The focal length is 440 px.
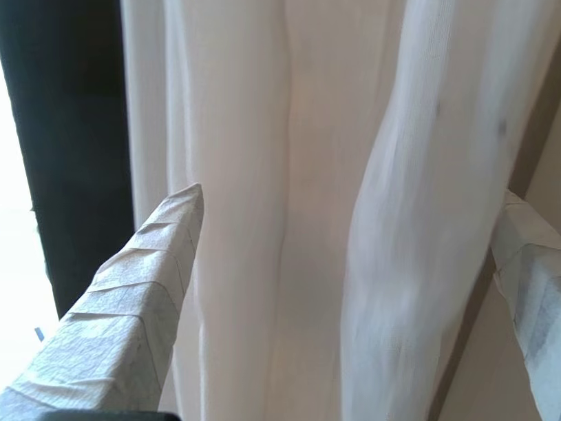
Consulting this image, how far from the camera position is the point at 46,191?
1.241 feet

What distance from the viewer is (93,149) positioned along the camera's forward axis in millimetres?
366

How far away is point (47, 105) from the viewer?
34.7 cm

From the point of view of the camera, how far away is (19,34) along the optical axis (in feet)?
1.057

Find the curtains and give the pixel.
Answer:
(279, 179)
